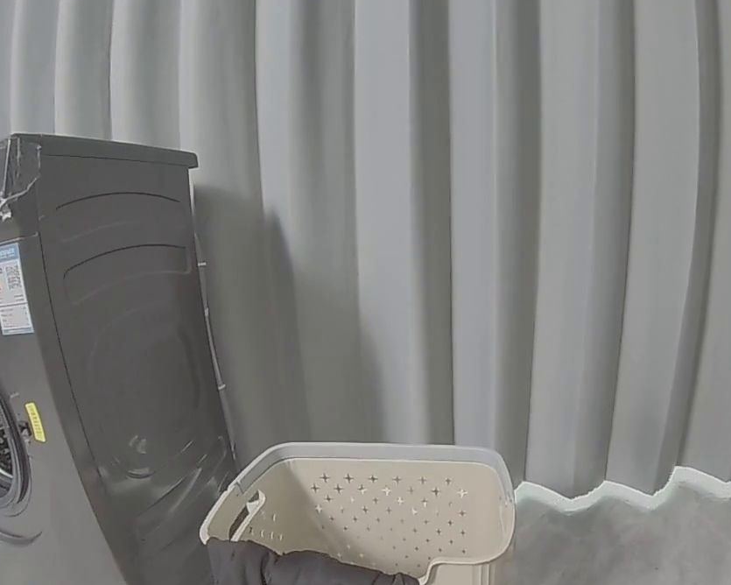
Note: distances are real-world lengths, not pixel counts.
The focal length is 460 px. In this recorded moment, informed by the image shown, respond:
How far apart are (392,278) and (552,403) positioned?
46.3 cm

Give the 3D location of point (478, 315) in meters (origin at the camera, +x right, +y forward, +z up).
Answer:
(0.240, 0.958, -0.047)

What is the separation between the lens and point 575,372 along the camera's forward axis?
0.92 metres

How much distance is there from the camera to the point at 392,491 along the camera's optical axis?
2.245ft

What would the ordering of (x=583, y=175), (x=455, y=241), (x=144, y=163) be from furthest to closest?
(x=455, y=241) > (x=583, y=175) > (x=144, y=163)

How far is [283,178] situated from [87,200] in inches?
17.29

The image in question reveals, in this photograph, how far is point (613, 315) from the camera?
0.89m

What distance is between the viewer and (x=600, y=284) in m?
0.87

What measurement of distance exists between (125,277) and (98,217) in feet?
0.33

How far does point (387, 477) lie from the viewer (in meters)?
0.68

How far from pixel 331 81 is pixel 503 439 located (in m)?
0.88

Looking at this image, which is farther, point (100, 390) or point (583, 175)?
point (583, 175)

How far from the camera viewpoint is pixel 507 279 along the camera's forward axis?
91.6 cm

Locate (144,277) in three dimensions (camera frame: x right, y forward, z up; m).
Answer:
(-0.365, 0.744, 0.032)

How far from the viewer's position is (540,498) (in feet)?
3.31

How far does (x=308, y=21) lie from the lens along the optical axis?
923 millimetres

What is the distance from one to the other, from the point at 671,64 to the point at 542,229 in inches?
17.96

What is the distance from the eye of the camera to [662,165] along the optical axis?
820 mm

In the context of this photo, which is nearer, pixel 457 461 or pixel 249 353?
pixel 457 461

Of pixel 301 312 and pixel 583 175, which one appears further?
pixel 301 312

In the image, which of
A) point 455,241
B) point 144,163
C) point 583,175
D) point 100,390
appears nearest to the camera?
point 100,390

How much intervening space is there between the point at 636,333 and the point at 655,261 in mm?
171

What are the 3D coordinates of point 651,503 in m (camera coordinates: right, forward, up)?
(0.700, 0.899, -0.517)
